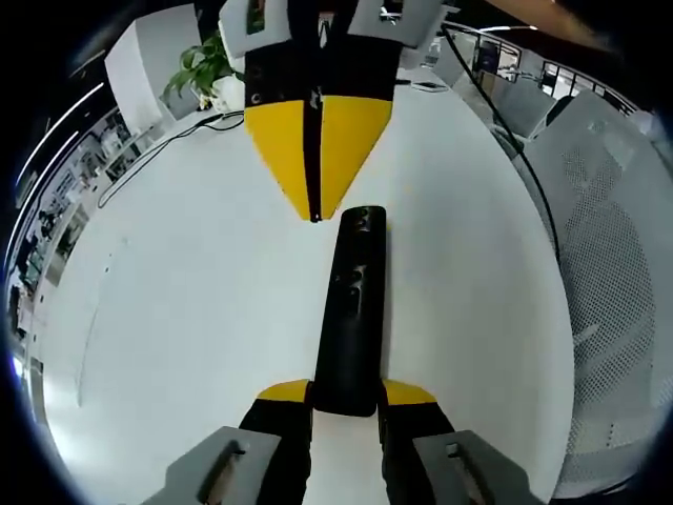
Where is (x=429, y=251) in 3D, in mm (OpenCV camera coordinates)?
(66, -14, 173)

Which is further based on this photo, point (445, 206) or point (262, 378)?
point (445, 206)

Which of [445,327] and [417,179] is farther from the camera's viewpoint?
[417,179]

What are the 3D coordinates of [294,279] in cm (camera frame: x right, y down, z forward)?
(-4.2, 0.7, 16.8)

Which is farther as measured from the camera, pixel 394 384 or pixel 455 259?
pixel 455 259

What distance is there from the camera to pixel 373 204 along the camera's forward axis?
0.204 m

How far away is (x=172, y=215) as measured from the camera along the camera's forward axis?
23.2cm

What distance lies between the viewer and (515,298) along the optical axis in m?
0.145

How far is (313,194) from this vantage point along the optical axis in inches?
3.13

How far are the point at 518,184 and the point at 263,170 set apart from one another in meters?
0.341

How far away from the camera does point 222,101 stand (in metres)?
0.427

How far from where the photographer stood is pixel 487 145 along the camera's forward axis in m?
0.271

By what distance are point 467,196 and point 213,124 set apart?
0.630 meters

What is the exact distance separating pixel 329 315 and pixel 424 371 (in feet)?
0.237

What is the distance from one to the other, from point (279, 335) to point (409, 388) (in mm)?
97

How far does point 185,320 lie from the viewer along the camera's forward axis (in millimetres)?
154

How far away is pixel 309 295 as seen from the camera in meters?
0.161
